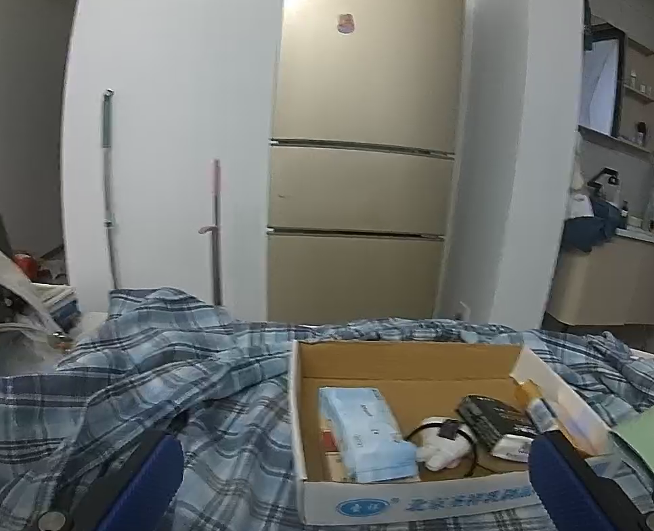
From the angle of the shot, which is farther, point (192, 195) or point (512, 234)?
point (192, 195)

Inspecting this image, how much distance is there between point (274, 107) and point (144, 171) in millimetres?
760

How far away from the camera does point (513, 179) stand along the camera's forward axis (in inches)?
49.92

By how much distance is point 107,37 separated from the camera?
1364 mm

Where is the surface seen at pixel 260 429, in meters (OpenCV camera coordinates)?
(-0.052, 0.124, 0.297)

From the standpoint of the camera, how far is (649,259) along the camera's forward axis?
135.4cm

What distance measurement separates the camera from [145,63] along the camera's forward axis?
142.2cm

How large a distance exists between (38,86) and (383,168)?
3201 millimetres

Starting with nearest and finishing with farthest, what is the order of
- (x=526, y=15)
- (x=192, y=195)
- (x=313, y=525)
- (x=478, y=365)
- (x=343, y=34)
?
(x=313, y=525)
(x=478, y=365)
(x=343, y=34)
(x=526, y=15)
(x=192, y=195)

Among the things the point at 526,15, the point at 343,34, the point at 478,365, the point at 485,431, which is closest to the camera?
the point at 485,431

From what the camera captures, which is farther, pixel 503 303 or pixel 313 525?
pixel 503 303

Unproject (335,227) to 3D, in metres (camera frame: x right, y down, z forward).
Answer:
(0.023, -0.107, 1.175)

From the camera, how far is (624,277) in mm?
1373

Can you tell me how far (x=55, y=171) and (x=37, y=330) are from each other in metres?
3.645

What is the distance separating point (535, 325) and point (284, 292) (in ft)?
3.103

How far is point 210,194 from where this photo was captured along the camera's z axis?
1598mm

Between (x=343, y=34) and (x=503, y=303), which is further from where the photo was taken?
(x=503, y=303)

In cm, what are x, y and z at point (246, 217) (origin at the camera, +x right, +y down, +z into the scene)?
(-32.3, -19.5, 163.9)

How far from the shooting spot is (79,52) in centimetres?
136.1

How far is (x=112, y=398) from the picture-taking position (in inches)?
10.96

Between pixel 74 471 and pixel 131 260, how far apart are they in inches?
62.29

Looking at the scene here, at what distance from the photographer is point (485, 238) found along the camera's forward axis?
1.455 m

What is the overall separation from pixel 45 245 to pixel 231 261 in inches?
97.71
